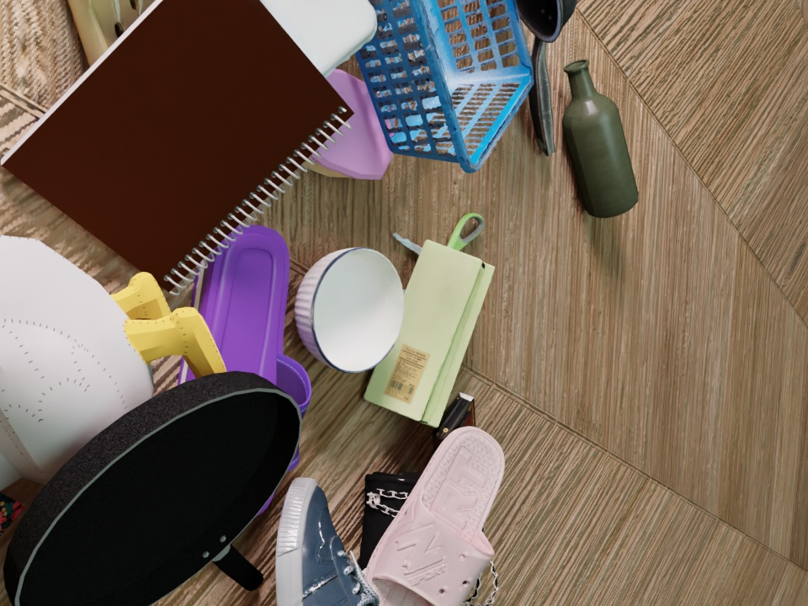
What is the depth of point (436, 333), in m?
0.804
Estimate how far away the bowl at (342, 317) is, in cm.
73.8
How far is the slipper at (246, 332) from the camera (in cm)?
66.5
